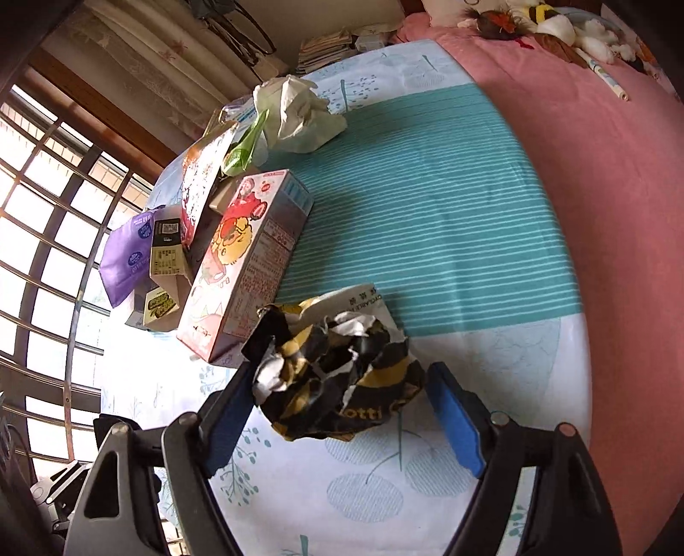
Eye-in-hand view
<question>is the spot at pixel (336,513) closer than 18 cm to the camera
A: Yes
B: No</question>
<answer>A</answer>
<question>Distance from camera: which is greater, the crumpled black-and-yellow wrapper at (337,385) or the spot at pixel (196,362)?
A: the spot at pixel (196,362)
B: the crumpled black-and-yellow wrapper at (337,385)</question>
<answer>A</answer>
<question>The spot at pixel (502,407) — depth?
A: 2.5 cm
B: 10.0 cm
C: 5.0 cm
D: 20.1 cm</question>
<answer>B</answer>
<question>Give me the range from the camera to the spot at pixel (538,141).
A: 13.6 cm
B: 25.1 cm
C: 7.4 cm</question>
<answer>A</answer>
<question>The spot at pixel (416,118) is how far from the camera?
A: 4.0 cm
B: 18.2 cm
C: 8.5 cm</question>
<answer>B</answer>
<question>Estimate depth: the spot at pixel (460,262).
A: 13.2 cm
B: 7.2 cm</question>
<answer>A</answer>
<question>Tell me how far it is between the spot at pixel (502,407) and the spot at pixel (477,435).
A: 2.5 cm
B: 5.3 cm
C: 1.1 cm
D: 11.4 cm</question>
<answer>B</answer>
